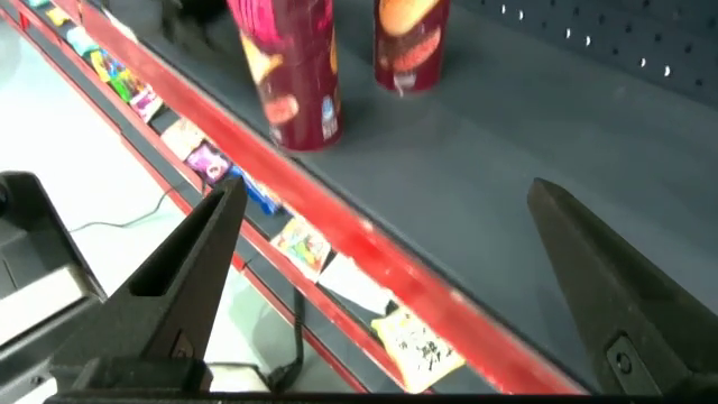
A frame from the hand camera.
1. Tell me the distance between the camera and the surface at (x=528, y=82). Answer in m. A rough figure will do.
~0.35 m.
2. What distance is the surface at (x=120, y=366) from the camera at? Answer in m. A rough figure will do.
~0.06 m.
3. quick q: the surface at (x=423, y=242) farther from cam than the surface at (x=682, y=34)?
No.
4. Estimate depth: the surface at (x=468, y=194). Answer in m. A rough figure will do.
~0.28 m.
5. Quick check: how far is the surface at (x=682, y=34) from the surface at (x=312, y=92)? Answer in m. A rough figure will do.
~0.33 m.
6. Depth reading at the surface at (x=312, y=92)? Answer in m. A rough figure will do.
~0.26 m.
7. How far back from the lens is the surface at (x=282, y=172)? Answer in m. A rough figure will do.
~0.32 m.
